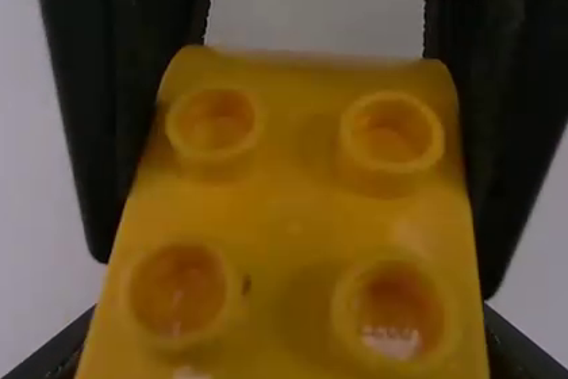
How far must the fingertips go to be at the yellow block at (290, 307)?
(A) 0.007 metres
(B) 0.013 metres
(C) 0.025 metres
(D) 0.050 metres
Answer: D
